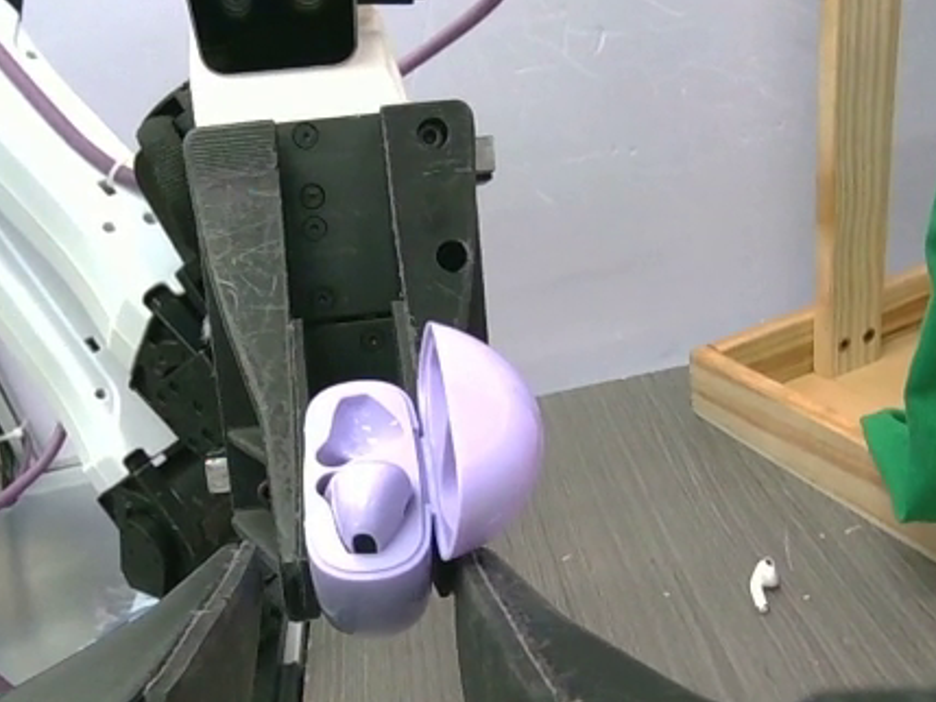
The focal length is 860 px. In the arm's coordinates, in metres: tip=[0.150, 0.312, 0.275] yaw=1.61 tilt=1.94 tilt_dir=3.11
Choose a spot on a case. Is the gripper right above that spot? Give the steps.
Case: pixel (372, 559)
Where the gripper would land: (355, 561)
Error right in the image: about 0.004 m
Error up in the image: about -0.013 m
Image right, in the arm's axes = (cos(yaw), sin(yaw)) = (cos(1.61), sin(1.61)) = (-0.039, 0.999)
Image up, in the arm's axes = (-sin(yaw), cos(yaw)) = (-0.999, -0.039)
Move = error right * image right + error up * image up = 0.004 * (-0.039, 0.999) + (-0.013) * (-0.999, -0.039) = (0.013, 0.005) m
Target = tip + move = (0.150, 0.312) + (0.013, 0.005) = (0.163, 0.317) m
Distance to move = sqrt(0.013^2 + 0.005^2) = 0.014 m
Lined up (within 0.02 m)? 0.014 < 0.02, so yes
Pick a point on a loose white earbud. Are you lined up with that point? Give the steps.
Loose white earbud: pixel (760, 581)
Where the gripper would land: (355, 561)
Error right in the image: about 0.176 m
Error up in the image: about 0.263 m (measured parallel to the ground, though from here the point appears below the landing spot)
Image right, in the arm's axes = (cos(yaw), sin(yaw)) = (cos(1.61), sin(1.61)) = (-0.039, 0.999)
Image up, in the arm's axes = (-sin(yaw), cos(yaw)) = (-0.999, -0.039)
Move = error right * image right + error up * image up = 0.176 * (-0.039, 0.999) + 0.263 * (-0.999, -0.039) = (-0.270, 0.166) m
Target = tip + move = (0.150, 0.312) + (-0.270, 0.166) = (-0.120, 0.478) m
Distance to move = sqrt((-0.270)^2 + 0.166^2) = 0.317 m
Lined up (within 0.02 m)? 0.317 >= 0.02, so no
